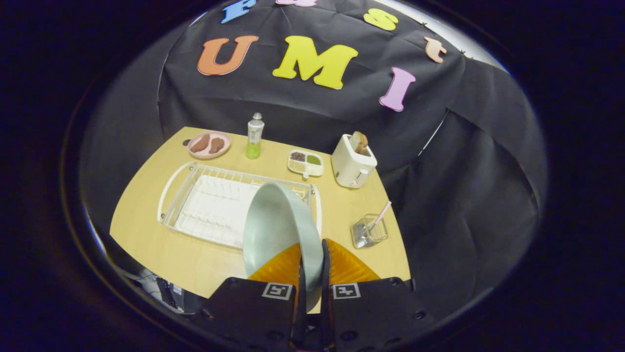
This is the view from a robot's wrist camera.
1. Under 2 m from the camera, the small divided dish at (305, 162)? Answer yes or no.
yes
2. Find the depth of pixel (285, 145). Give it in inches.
31.9 in
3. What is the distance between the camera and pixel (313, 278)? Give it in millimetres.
89 mm
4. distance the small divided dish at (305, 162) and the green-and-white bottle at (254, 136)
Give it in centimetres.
26.9 cm
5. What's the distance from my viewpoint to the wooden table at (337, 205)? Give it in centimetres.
59.6 cm
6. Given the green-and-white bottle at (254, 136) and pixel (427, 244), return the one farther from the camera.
pixel (427, 244)
